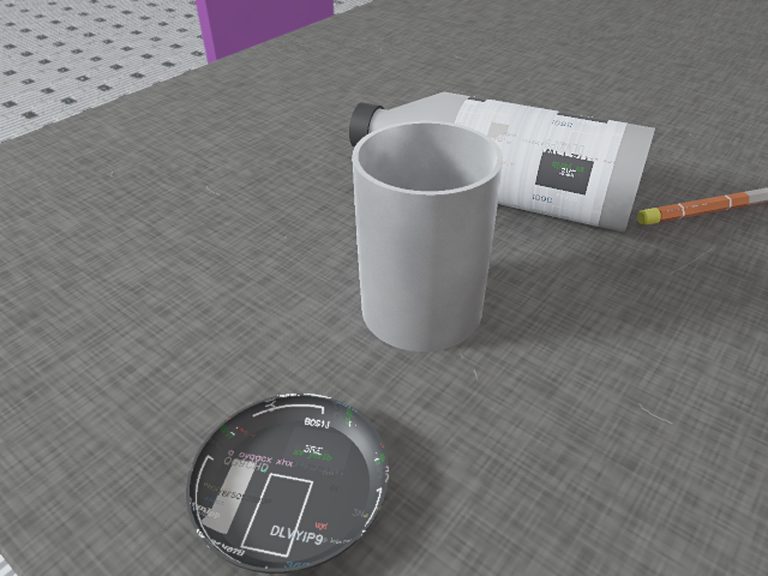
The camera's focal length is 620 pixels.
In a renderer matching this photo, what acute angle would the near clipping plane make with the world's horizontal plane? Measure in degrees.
~49°
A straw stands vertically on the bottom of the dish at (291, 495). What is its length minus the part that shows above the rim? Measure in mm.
~9 mm
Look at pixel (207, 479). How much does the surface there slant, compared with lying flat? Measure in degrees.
~43°
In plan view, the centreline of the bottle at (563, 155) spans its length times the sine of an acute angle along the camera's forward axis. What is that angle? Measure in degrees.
~25°
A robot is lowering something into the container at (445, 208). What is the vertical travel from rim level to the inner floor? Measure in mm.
~87 mm
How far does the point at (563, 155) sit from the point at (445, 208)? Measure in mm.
~129 mm
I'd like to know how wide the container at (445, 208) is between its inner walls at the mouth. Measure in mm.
~59 mm
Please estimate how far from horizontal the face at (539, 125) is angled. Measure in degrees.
~20°
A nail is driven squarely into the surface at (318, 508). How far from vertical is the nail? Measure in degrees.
~0°
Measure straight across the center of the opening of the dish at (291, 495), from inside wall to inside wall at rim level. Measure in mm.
~74 mm
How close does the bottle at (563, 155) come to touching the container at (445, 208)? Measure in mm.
~58 mm
